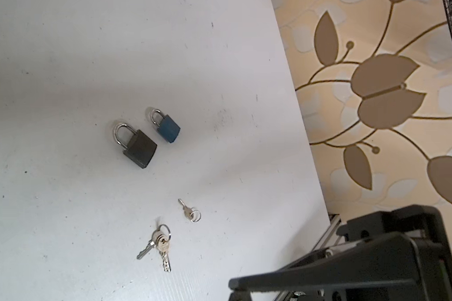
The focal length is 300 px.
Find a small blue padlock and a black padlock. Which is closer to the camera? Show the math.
Small blue padlock: pixel (167, 128), depth ~ 36.8 cm
Black padlock: pixel (141, 146), depth ~ 33.3 cm
Compare the depths: 33.3 < 36.8
Closer: black padlock
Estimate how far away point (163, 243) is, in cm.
34.4
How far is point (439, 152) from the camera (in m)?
0.62
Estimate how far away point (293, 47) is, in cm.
74.1
